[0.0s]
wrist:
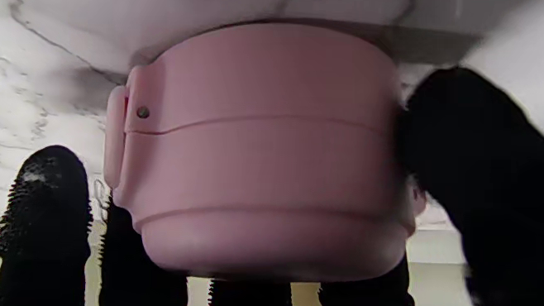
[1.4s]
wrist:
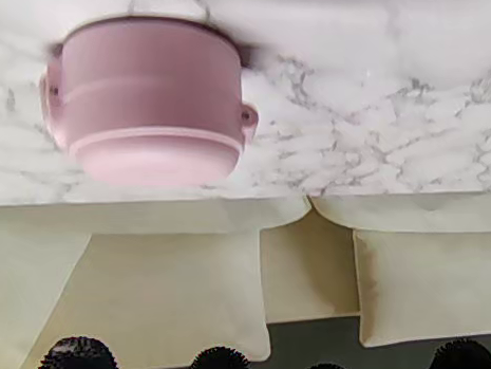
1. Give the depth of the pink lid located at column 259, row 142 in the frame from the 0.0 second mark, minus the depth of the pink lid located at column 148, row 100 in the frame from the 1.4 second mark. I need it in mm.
-110 millimetres
